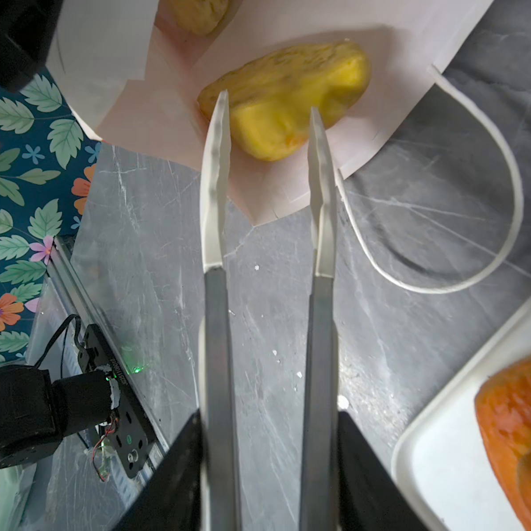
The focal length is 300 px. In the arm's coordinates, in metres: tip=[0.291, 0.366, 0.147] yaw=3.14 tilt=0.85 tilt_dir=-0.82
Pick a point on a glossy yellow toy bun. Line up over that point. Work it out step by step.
Glossy yellow toy bun: at (283, 69)
Going straight down, the gripper lands at: (265, 426)
Offset right in the picture ≈ -0.029 m, after correcting for the viewing angle (in raw pixels, the point is right of the landing spot)
Offset up in the picture ≈ 0.161 m
Picture right, in the arm's axes = (cos(yaw), sin(yaw)) = (cos(3.14), sin(3.14)) = (-1.000, 0.002)
Picture up, in the arm's axes = (-sin(yaw), cos(yaw)) = (-0.002, -1.000)
Move = offset right × picture right + offset up × picture up = -0.029 × (-1.000, 0.002) + 0.161 × (-0.002, -1.000) = (0.029, -0.161) m
Goal = tip + move = (0.291, 0.366) + (0.029, -0.161) = (0.320, 0.205) m
Length of the move = √(0.029² + (-0.161)²) = 0.164 m
Lined up to begin with (within 0.02 m)? 0.164 ≥ 0.02, so no
